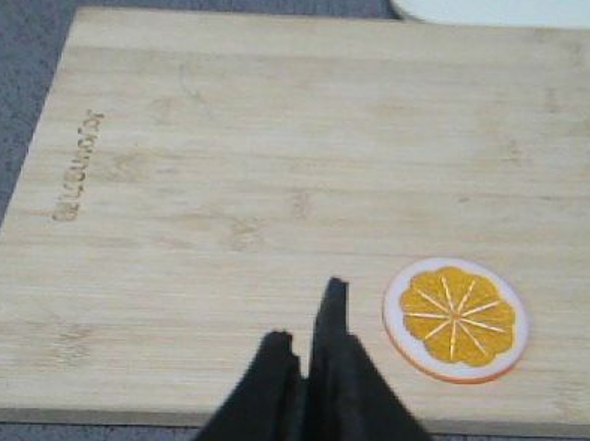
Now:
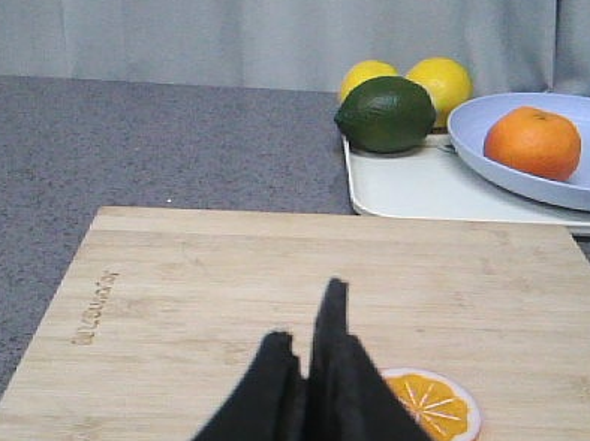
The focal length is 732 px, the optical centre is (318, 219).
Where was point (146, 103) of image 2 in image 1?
out of view
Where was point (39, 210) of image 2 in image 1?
[7, 5]
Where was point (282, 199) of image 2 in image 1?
out of view
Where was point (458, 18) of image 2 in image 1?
out of view
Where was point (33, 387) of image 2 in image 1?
[11, 283]
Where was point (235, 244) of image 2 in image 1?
[244, 68]
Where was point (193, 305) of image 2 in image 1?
[194, 162]
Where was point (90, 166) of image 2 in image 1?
out of view
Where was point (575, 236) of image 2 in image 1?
out of view
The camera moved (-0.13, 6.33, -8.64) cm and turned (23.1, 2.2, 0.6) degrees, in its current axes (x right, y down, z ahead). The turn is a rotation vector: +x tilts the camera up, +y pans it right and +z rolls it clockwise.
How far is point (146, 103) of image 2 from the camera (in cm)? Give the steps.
Same point in image 1: out of view, so can't triangulate
Depth ~ 74.8 cm
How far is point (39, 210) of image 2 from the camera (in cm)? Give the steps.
Same point in image 1: (7, 5)
Lens distortion: small
Without the rotation = (7, 5) rotated by (-23.1, -2.2, -0.6) degrees = (-17, 309)
Disparity in y = 309 - 210 = 99 px
Pixels from centre = 309 - 219 = 90 px
Depth = (focal length * move down - pixels from centre * move ahead) / disparity = (732 * 6.33 - 90 * (-8.64)) / 99 = (4633.56 - (-777.6)) / 99 = 5411.16 / 99 = 54.7 cm
